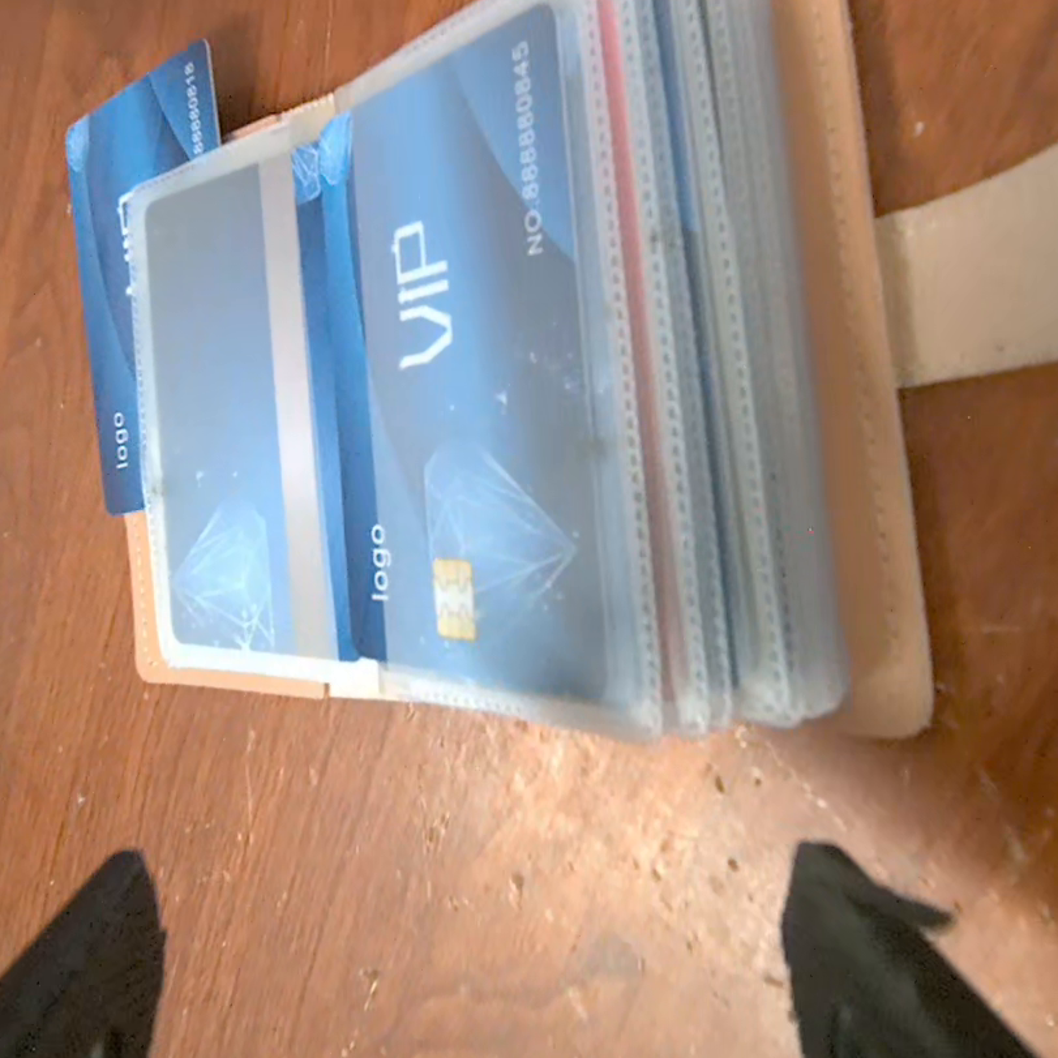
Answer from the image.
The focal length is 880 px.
If you measured the blue credit card at (448, 282) with a tape, what would you get along its longest side (cm)?

8.1 cm

